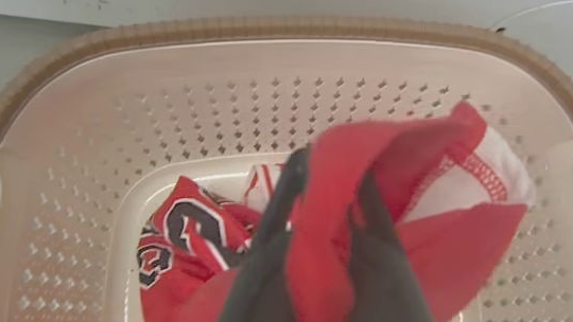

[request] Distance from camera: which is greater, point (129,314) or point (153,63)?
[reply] point (129,314)
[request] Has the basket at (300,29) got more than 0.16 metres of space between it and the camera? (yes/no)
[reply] yes
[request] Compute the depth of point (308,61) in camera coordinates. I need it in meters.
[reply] 0.288 metres
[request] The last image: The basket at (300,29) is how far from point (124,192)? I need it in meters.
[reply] 0.180 metres
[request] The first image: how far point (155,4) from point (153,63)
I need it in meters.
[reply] 0.093 metres
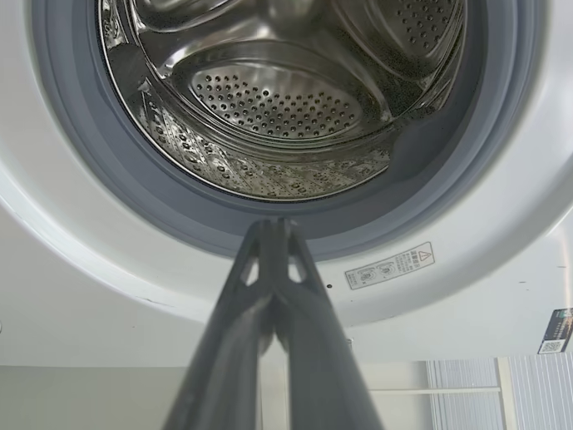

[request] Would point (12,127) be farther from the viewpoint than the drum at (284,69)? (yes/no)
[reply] no
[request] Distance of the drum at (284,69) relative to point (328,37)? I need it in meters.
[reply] 0.085 metres
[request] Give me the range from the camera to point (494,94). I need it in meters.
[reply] 0.281 metres
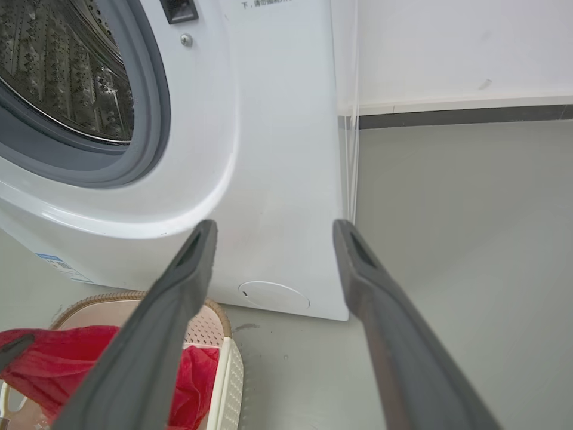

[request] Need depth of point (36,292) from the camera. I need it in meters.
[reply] 0.679 metres
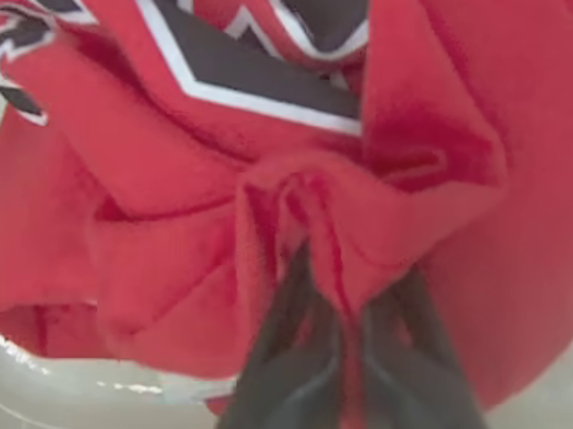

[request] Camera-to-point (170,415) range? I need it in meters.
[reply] 0.234 metres
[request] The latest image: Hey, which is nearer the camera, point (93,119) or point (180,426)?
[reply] point (93,119)
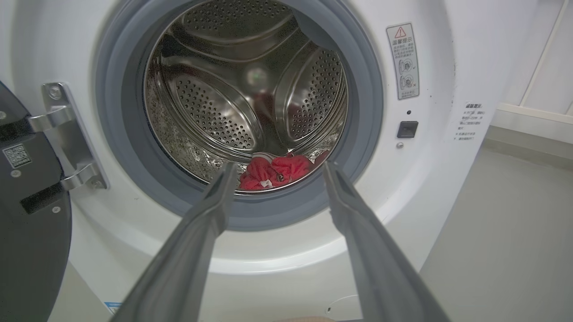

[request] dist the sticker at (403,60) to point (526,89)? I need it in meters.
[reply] 1.682 metres
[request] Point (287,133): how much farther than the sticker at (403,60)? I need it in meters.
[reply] 0.455 metres
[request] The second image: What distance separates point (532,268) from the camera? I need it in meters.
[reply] 0.347 metres
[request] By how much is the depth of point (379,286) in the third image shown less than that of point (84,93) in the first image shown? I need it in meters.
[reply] 0.201 metres
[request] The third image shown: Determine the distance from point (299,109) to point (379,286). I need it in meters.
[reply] 0.161 metres
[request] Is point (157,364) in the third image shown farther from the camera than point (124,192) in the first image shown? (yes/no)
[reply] no
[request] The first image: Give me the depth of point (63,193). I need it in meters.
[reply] 0.307 metres
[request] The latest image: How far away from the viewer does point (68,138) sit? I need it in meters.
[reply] 0.259 metres
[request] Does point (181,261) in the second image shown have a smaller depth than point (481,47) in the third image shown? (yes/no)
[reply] yes
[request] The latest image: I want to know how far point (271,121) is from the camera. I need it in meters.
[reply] 0.673 metres
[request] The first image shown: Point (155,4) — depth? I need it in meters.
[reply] 0.357 metres
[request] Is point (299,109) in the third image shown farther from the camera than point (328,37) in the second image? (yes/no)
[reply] no
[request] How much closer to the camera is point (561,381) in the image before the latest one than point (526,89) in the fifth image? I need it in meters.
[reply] 1.019 metres
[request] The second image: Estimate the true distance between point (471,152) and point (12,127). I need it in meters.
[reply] 0.361 metres
